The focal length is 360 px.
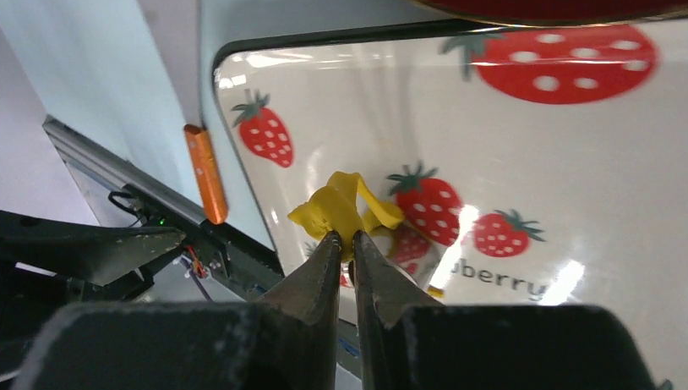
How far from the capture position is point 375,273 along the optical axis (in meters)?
0.10

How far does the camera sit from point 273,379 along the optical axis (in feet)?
0.12

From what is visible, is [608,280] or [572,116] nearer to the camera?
[572,116]

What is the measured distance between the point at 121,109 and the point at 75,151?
0.25 m

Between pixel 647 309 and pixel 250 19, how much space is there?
0.28m

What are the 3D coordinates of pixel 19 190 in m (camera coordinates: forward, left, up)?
(0.607, 0.542, 0.007)

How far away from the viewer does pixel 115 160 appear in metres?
0.53

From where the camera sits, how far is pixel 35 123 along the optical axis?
1.904 feet

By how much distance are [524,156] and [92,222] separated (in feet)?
2.76

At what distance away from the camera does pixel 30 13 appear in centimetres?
39.8

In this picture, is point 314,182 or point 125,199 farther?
point 125,199

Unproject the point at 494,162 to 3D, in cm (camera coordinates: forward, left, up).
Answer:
(19.2, -8.0, 1.7)

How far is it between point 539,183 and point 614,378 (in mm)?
174

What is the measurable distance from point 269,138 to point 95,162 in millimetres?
420

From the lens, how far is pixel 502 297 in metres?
0.24

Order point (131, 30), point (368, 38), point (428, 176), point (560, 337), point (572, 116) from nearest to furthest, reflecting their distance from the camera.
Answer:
point (560, 337)
point (572, 116)
point (368, 38)
point (428, 176)
point (131, 30)

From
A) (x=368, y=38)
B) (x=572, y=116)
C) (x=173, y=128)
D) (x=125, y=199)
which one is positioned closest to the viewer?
(x=572, y=116)

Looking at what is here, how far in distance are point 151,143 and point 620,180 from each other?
1.406ft

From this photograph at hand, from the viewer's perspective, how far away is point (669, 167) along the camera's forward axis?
14.8 centimetres

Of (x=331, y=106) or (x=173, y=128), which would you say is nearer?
(x=331, y=106)

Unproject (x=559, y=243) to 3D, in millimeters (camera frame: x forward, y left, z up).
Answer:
(197, -118, -26)

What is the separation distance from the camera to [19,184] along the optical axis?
1.982 ft

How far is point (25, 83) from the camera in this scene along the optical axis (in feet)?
1.78
